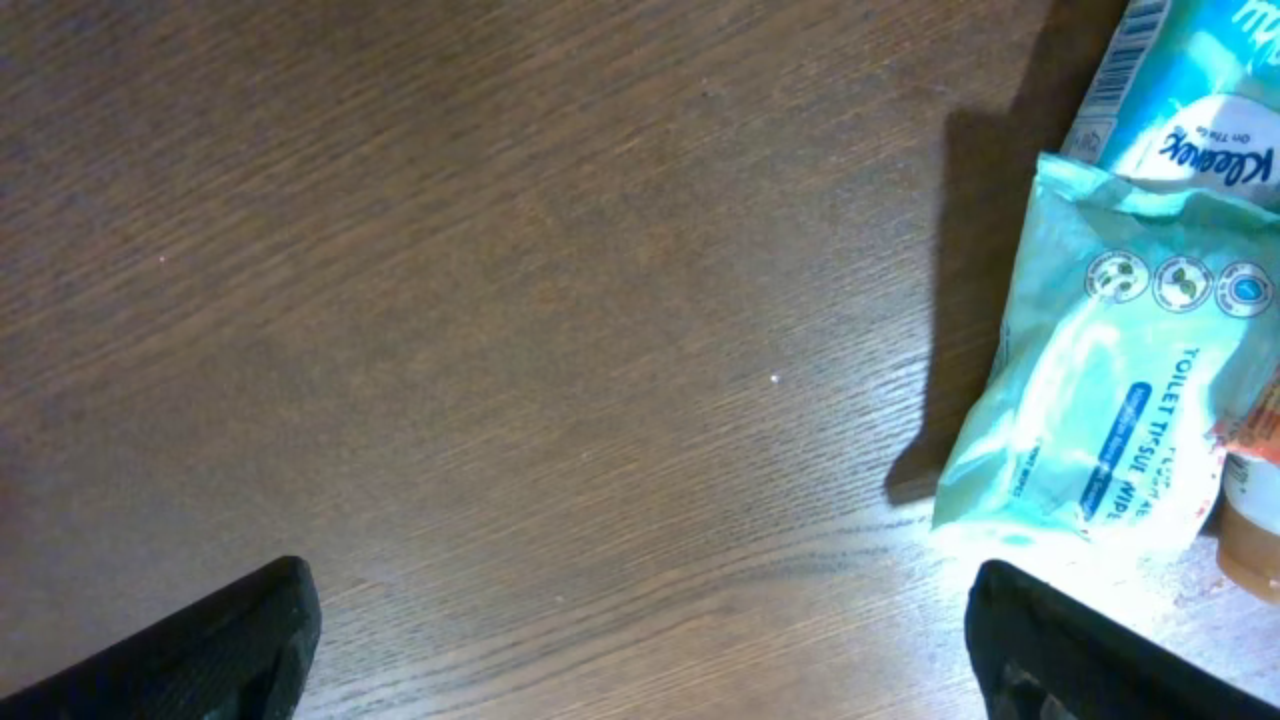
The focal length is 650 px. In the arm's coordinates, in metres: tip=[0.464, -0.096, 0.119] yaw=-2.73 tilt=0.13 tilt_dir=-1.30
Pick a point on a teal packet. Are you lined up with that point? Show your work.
Teal packet: pixel (1141, 329)
Where the gripper would land: (629, 350)
Gap right in the picture ≈ 0.134 m
Gap up in the picture ≈ 0.019 m
Picture right, in the arm's axes = (cos(yaw), sin(yaw)) = (cos(-2.73), sin(-2.73)) = (-0.916, -0.400)
Picture up, in the arm's axes = (-sin(yaw), cos(yaw)) = (0.400, -0.916)
Move = gap right · picture right + gap up · picture up = 0.134 · (-0.916, -0.400) + 0.019 · (0.400, -0.916) = (-0.115, -0.071) m
New position = tip + move = (0.464, -0.096) + (-0.115, -0.071) = (0.349, -0.167) m
Length of the move = √((-0.115)² + (-0.071)²) = 0.135 m
Lined up (within 0.02 m)? 0.135 ≥ 0.02, so no
